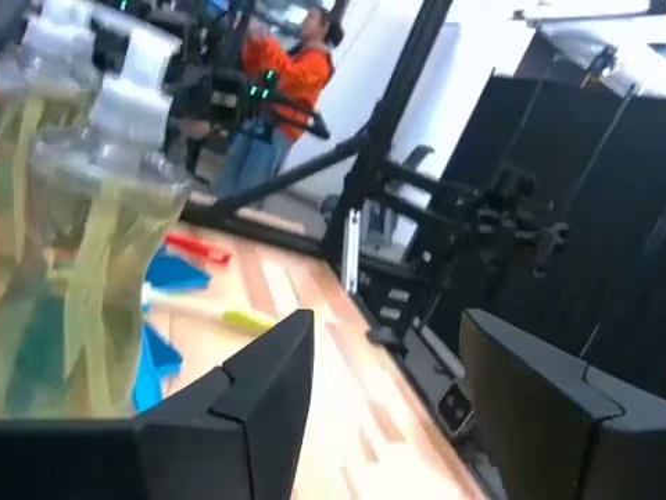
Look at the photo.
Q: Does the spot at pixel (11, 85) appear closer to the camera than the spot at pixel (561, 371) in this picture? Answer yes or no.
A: no
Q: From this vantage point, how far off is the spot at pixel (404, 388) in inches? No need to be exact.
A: 20
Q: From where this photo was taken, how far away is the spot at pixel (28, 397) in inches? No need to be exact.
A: 8
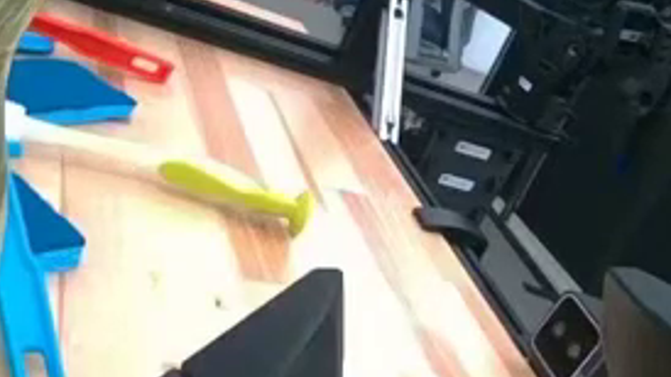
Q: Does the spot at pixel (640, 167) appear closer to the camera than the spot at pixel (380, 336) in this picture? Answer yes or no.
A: no
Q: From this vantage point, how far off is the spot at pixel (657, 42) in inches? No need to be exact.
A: 33
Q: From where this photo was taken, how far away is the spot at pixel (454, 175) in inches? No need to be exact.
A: 35
